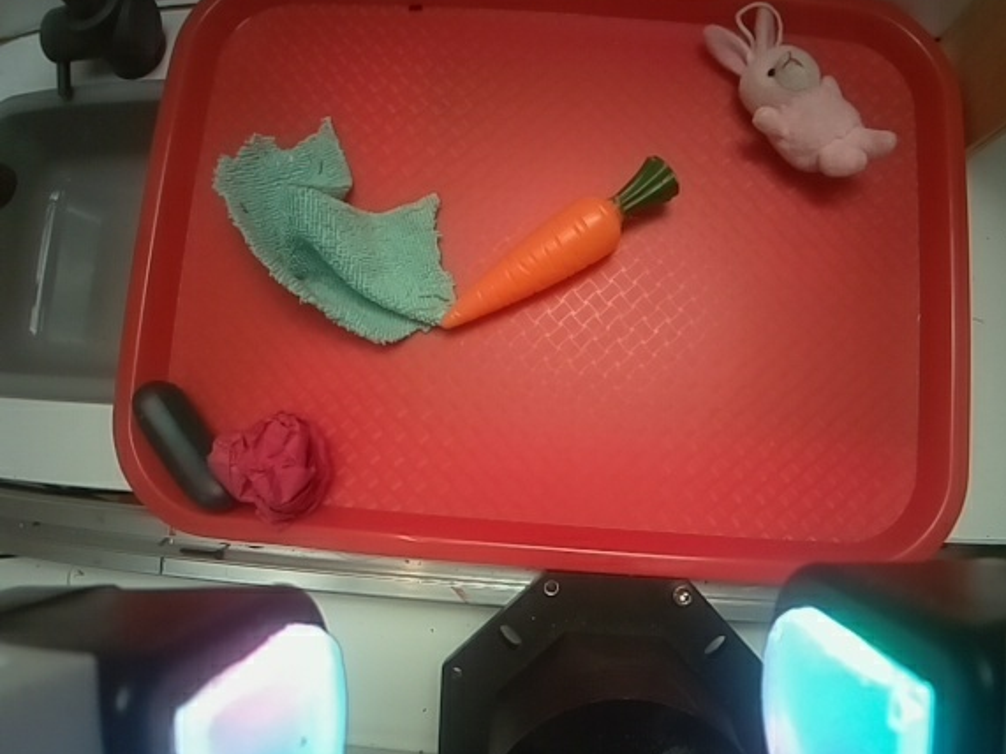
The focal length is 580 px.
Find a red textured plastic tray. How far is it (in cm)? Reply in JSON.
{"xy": [705, 465], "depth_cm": 28.6}
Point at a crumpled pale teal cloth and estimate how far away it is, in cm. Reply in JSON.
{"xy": [340, 236], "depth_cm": 27.2}
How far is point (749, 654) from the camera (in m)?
0.259
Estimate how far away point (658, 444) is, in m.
0.288
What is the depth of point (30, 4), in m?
0.306
